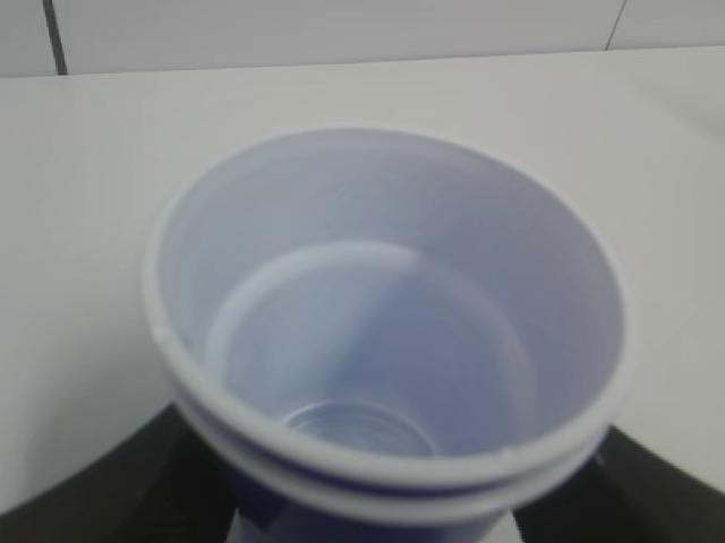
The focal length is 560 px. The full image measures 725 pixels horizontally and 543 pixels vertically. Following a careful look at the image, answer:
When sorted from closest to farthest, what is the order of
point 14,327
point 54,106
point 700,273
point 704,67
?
point 14,327 < point 700,273 < point 54,106 < point 704,67

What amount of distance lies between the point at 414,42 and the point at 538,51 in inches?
4.41

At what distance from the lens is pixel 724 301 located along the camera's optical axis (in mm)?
221

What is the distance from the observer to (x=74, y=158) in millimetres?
242

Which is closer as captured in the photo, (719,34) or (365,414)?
(365,414)

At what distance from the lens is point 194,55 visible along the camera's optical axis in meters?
0.323

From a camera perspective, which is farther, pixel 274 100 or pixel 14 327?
pixel 274 100

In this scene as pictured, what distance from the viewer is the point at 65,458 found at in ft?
0.462

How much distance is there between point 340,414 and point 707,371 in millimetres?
131

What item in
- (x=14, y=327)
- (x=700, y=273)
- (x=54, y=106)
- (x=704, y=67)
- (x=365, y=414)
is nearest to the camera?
(x=365, y=414)

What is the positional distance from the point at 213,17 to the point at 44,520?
0.995 feet

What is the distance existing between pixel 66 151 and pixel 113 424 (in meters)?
0.147

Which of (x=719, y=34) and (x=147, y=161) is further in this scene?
(x=719, y=34)

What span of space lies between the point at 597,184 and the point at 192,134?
0.661 feet

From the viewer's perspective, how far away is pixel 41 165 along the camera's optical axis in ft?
0.770

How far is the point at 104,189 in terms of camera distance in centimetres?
22.8

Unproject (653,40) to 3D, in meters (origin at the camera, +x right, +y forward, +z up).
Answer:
(0.243, 0.470, 0.178)

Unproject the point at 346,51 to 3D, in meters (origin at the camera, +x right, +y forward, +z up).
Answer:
(-0.011, 0.361, 0.130)

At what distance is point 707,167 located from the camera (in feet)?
1.018

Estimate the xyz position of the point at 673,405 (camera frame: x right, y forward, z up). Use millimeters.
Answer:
(98, 177, -48)

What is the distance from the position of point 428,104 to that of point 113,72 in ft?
0.585

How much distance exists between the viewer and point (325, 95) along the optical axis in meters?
0.322

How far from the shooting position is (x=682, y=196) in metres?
0.283
